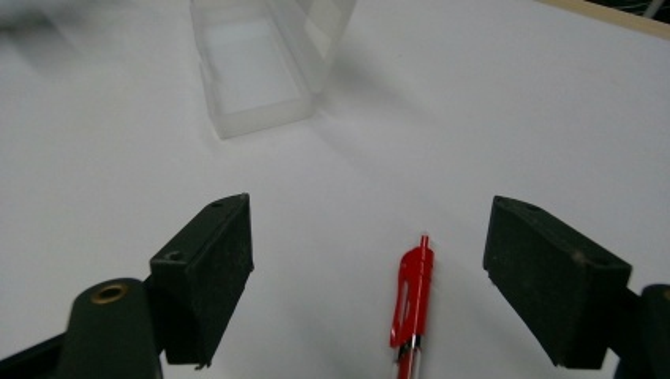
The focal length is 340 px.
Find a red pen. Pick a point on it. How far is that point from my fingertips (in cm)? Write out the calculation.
Where the fingertips would meet: at (361, 209), depth: about 11.2 cm
Red pen: at (413, 297), depth: about 15.9 cm
Forward = object depth - fingertip depth = 15.9 - 11.2 = 4.7 cm
Right of the fingertips: about 2.8 cm
Down from the fingertips: about 4.4 cm
Total distance = sqrt(forward^2 + right^2 + down^2) = sqrt(4.7^2 + 2.8^2 + 4.4^2) = 7.0 cm
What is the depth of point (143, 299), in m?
0.061
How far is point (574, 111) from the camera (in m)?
0.250
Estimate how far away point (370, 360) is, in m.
0.152
